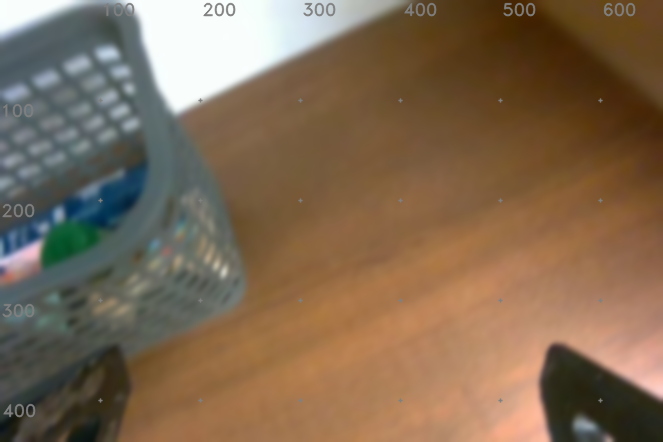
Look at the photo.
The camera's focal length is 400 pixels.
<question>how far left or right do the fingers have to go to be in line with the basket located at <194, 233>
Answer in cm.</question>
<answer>13.0 cm left.</answer>
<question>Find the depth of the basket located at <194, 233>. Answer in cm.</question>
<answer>Approximately 35.6 cm.</answer>
